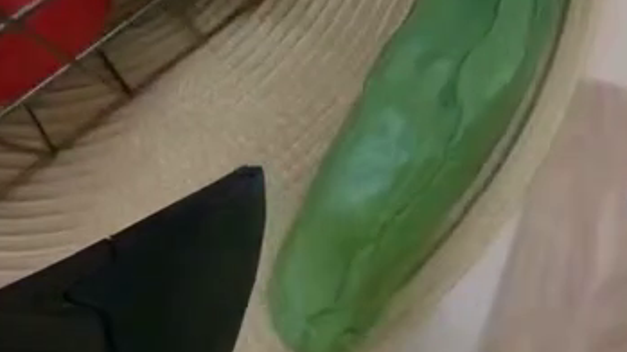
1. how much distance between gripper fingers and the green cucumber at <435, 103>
about 35 millimetres
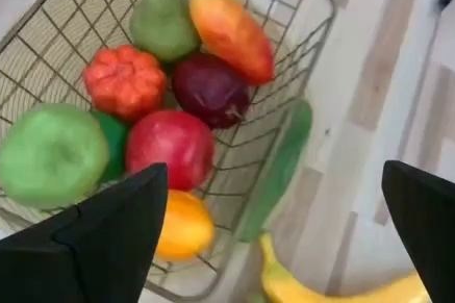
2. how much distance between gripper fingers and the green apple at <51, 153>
about 192 millimetres
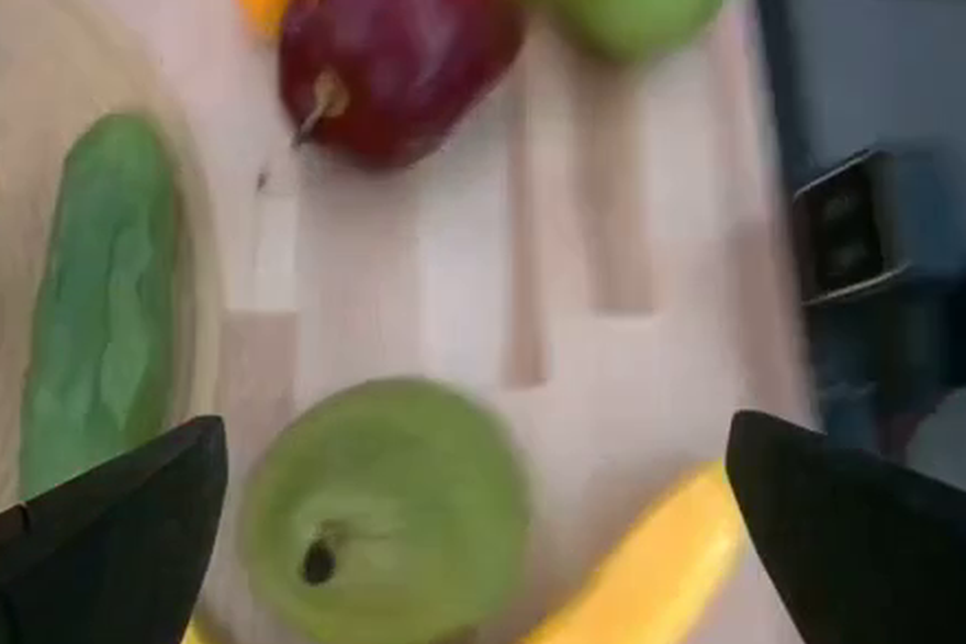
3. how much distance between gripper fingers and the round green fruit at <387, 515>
about 62 millimetres
